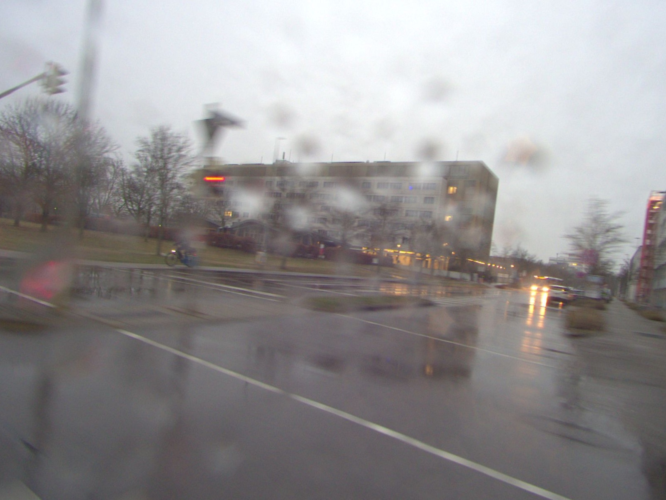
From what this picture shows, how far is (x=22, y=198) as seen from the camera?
50297 millimetres

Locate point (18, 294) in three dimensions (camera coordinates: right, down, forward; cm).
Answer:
(-641, 88, 872)

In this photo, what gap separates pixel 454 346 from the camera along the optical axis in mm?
8895

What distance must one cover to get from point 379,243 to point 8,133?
3727 cm

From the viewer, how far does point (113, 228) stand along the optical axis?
6990cm

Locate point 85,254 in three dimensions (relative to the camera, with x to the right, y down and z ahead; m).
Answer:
(-13.21, 0.27, 22.67)

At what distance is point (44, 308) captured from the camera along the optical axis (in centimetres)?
701

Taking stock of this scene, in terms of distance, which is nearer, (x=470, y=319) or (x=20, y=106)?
(x=470, y=319)

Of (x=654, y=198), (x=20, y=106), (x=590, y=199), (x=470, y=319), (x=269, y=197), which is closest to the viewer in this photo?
(x=470, y=319)

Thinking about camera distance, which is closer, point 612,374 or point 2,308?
point 2,308

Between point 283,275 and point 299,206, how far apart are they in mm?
7524

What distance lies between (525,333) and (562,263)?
3.69 meters

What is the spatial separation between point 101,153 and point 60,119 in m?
9.30

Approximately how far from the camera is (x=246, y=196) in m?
8.91

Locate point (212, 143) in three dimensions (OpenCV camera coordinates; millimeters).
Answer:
(-2481, -2121, 8746)

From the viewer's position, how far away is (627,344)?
1253 centimetres

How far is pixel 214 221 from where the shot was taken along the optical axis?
28.7 feet

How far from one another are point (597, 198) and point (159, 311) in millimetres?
24134

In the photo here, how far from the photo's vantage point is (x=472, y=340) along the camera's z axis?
33.4 feet

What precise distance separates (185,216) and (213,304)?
2.49 meters

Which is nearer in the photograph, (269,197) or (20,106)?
(269,197)

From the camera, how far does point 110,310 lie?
7938 millimetres

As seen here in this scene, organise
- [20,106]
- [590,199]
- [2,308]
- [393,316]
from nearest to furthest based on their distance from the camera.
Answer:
1. [2,308]
2. [393,316]
3. [590,199]
4. [20,106]
